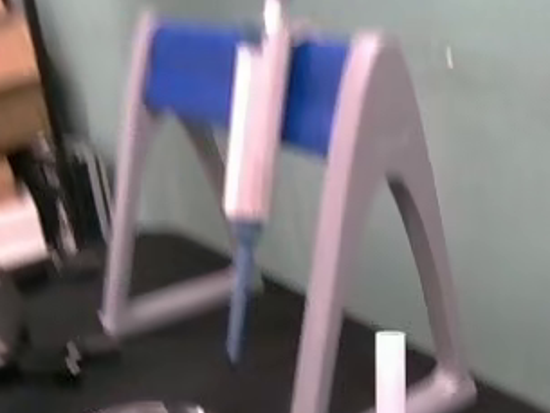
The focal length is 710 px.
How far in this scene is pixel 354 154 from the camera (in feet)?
1.29

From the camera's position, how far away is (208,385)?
0.57m

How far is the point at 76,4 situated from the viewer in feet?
5.42

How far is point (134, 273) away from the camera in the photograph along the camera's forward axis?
80.1 centimetres

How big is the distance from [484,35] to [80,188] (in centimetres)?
117.6

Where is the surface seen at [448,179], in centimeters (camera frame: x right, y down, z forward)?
(21.6, -3.4, 87.3)

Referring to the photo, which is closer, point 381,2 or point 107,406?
point 107,406

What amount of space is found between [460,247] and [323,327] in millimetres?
517

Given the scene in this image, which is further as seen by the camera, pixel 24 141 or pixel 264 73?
pixel 24 141

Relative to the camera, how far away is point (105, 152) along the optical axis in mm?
1761

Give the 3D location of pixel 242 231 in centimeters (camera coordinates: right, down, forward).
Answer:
(-2.0, 1.7, 46.2)

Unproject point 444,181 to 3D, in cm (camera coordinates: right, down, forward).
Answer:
(21.3, -3.1, 88.0)

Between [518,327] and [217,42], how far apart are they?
532 mm

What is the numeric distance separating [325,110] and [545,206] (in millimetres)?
430

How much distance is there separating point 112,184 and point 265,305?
116.4 centimetres

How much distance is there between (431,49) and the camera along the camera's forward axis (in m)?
0.84

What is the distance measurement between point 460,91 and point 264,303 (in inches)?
13.62

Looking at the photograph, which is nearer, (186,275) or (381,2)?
(186,275)

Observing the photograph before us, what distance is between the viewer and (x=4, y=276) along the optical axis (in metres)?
0.47

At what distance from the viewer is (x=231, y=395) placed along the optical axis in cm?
55.5

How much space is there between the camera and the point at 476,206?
84.6 centimetres

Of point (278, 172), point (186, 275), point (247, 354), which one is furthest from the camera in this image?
point (278, 172)

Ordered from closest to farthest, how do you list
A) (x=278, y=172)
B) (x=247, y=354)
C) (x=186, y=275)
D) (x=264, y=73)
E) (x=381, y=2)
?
(x=264, y=73) → (x=247, y=354) → (x=186, y=275) → (x=381, y=2) → (x=278, y=172)
